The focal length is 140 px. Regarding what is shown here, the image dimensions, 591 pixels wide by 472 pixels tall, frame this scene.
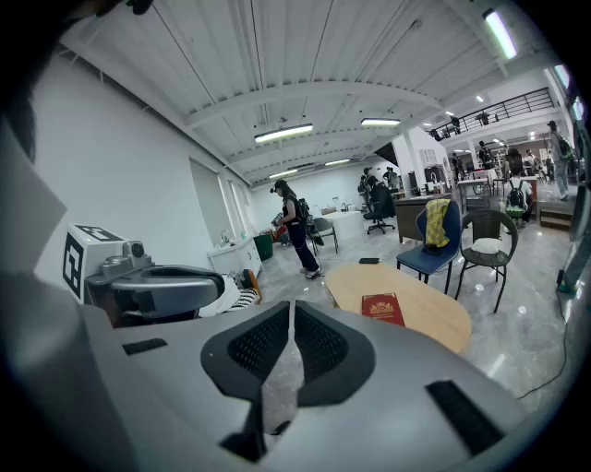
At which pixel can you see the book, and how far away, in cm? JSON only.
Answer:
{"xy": [383, 309], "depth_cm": 52.8}

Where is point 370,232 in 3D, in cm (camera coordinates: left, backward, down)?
(-179.9, -316.2, -1.5)

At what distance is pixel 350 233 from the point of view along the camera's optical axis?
10.635ft

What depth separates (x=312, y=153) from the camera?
4.61 meters

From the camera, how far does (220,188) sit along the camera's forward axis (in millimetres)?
3255

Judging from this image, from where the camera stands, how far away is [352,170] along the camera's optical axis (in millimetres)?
4858

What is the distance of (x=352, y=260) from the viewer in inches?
84.57

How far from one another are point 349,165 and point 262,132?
11.714 ft

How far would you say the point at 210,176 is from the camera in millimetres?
2812

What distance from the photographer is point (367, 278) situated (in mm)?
866

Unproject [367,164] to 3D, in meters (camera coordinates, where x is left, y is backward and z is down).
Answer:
(-2.801, -4.822, -2.707)

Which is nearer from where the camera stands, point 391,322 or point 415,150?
point 391,322

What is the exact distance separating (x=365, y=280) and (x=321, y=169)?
191.56 inches

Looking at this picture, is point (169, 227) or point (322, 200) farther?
point (322, 200)

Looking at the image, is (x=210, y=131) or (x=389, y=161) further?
(x=389, y=161)

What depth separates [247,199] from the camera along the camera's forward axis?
15.662 feet

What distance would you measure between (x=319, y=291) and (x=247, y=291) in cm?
82.6

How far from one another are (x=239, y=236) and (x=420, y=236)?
389.5cm
